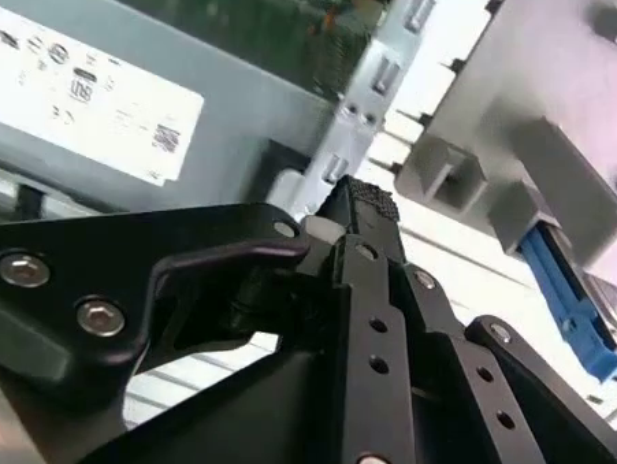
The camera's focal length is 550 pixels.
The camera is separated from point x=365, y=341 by 8.6 cm.
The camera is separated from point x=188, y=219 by 10.0 cm.
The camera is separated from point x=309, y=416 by 7.8 cm.
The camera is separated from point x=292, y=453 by 7.0 cm.
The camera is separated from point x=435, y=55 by 33.9 cm.
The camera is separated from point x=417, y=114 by 36.1 cm.
